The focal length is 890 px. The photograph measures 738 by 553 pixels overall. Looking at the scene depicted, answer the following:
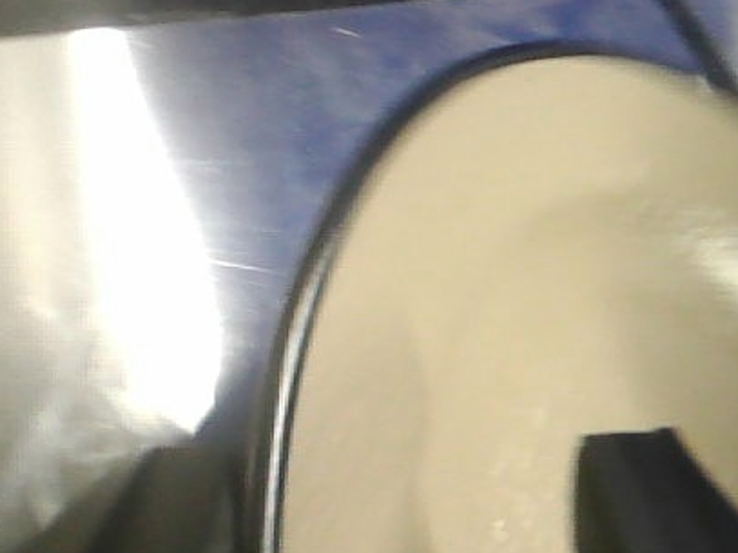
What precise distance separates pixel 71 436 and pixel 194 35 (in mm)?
111

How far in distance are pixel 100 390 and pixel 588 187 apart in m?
0.12

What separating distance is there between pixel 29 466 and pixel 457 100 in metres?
0.11

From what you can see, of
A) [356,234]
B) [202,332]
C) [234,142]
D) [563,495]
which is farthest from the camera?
[234,142]

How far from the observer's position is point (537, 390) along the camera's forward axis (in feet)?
0.62

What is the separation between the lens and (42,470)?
0.577 ft

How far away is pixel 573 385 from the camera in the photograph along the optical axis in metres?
0.19

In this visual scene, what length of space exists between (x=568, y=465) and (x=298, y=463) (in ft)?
0.24

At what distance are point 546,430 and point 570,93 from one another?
0.07 metres

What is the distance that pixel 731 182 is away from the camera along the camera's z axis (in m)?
0.21

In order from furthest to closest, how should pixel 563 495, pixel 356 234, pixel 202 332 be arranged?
pixel 202 332
pixel 563 495
pixel 356 234

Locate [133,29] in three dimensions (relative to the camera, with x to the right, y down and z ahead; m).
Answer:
(-0.059, -0.062, 0.229)

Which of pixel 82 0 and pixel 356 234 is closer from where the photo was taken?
pixel 356 234

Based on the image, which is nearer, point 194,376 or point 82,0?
point 194,376

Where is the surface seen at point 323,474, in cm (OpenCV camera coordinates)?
(-0.7, 3.1, 14.1)

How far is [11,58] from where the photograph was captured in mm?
213

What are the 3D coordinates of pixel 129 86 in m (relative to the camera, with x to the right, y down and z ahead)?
(-0.058, -0.046, 0.222)

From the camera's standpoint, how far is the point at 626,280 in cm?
21.0

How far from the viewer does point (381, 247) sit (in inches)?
6.44

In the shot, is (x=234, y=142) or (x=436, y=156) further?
(x=234, y=142)

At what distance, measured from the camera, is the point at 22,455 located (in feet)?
0.58

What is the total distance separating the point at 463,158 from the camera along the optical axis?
0.597 ft

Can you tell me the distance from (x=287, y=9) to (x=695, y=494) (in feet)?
0.65
